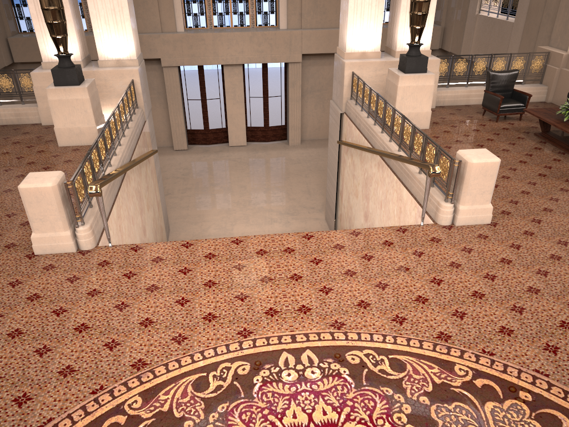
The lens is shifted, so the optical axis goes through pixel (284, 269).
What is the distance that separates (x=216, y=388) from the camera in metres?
3.77

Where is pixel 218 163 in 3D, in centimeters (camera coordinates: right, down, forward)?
(-213, -343, 1587)

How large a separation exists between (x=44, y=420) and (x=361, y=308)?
276 cm

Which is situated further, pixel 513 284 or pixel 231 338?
pixel 513 284

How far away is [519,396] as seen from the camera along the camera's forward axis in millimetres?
3674

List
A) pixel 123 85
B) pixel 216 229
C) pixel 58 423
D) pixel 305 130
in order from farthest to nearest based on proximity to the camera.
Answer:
pixel 305 130, pixel 216 229, pixel 123 85, pixel 58 423

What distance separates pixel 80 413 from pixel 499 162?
16.2 ft

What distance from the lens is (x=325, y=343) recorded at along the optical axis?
4185mm

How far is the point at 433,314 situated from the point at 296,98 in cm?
1346

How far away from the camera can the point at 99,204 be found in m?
5.25

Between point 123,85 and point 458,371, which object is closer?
point 458,371

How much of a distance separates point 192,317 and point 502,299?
9.63 feet

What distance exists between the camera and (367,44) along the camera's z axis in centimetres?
968

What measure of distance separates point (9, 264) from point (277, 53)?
41.3ft

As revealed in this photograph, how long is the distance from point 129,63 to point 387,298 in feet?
24.3

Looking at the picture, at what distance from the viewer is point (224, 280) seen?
498 cm

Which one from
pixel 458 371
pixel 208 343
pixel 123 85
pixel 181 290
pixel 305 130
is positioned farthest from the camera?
pixel 305 130

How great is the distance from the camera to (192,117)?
16.8 m

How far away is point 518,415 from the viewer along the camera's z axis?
3.53 m

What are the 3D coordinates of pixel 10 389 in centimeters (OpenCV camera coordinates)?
(-211, 92, 376)

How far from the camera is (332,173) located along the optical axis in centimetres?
1121

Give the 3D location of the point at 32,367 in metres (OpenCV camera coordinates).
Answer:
(-2.04, 0.79, 3.96)

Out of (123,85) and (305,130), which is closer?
(123,85)
